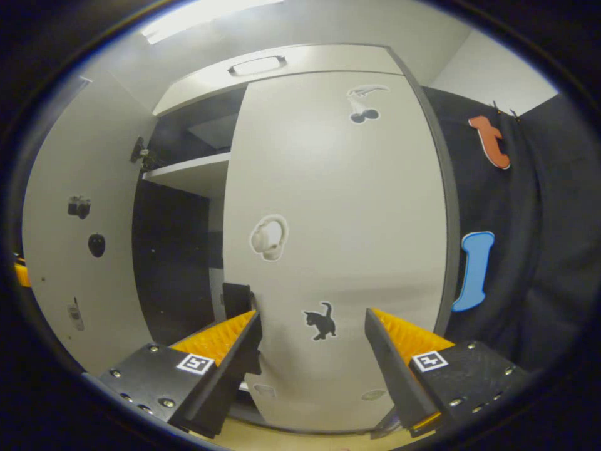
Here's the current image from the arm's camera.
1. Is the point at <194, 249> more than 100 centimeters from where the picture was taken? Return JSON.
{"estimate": false}
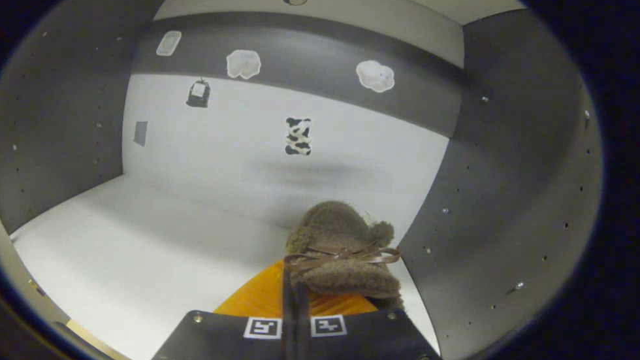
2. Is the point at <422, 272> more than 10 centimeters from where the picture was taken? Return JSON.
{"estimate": true}
